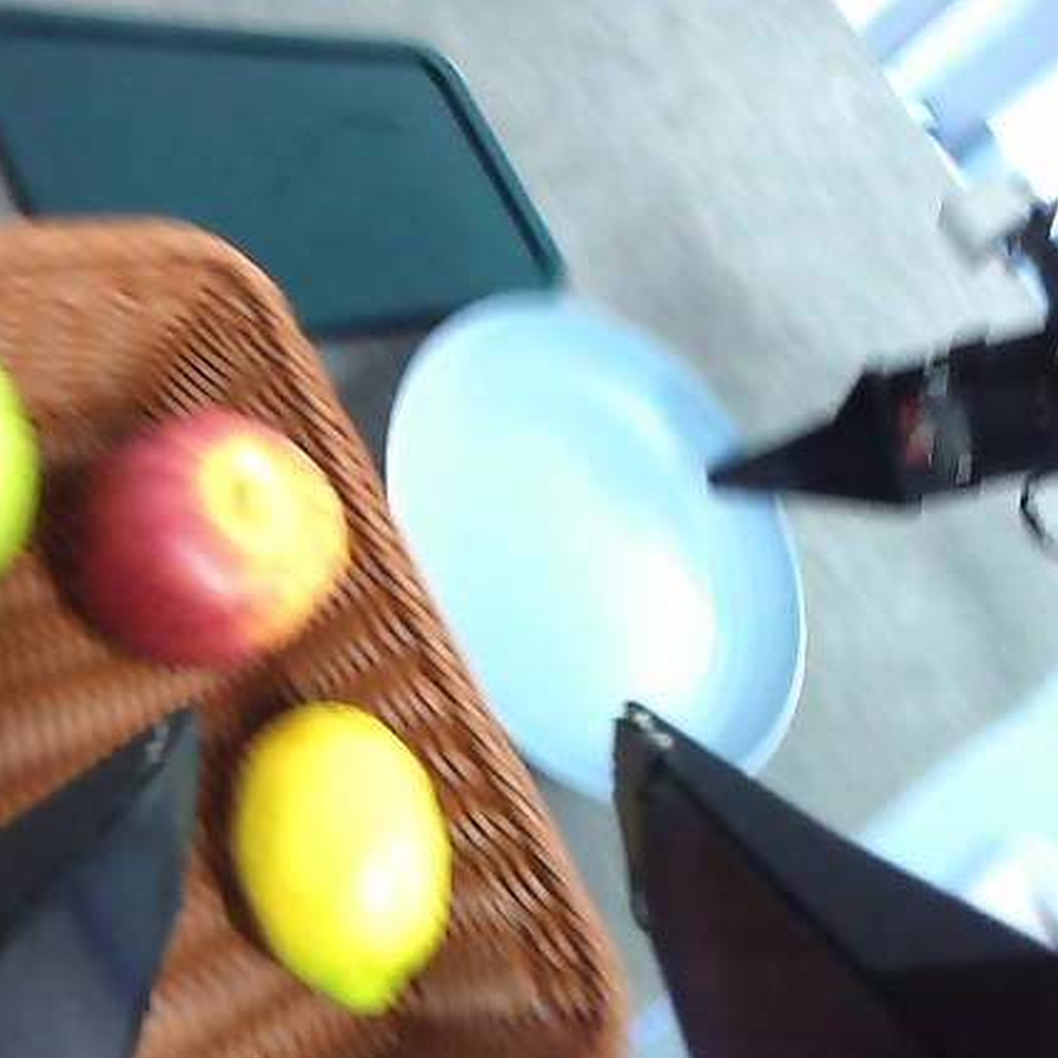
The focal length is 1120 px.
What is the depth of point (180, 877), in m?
0.120
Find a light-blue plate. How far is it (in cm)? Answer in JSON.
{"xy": [597, 577], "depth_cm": 48.9}
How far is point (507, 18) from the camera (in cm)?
67.6
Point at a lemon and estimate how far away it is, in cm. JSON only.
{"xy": [343, 843], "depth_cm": 29.9}
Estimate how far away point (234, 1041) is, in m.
0.313
